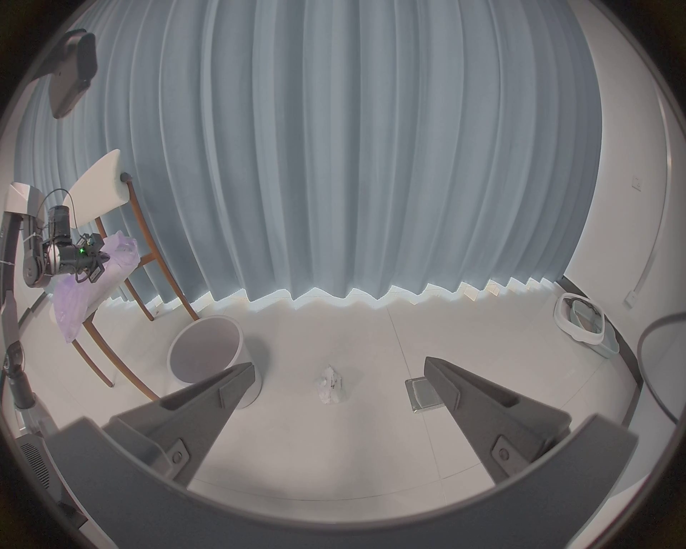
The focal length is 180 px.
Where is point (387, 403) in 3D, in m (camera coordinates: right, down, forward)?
(0.133, 0.373, 0.467)

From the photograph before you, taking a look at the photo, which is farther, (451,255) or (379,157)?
(451,255)

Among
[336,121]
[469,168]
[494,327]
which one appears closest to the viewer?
[336,121]

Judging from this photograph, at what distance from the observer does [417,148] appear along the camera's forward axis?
50.5 cm

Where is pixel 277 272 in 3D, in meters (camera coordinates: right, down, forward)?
(-0.294, -0.015, 0.813)

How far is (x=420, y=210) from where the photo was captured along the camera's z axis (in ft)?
2.072

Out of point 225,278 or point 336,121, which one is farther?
point 225,278

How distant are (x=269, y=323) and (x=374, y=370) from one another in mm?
462

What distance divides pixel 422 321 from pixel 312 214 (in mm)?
615

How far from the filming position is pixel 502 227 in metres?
0.622

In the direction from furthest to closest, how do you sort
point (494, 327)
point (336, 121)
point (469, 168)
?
point (494, 327)
point (469, 168)
point (336, 121)

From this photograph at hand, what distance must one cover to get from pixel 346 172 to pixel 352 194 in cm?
8.0

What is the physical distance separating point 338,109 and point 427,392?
877 mm

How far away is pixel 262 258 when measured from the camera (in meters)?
0.751

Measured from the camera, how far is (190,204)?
1.804 feet

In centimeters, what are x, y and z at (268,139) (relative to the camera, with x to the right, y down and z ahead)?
(-23.3, -43.1, 47.8)

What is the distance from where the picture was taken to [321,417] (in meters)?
0.442

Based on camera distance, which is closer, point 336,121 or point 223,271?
point 336,121

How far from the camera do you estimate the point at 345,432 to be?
40.5 centimetres

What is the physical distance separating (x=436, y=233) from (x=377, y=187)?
0.287m

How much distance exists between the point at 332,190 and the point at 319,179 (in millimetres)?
69

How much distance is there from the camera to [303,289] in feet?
2.740

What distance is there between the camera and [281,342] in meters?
0.663
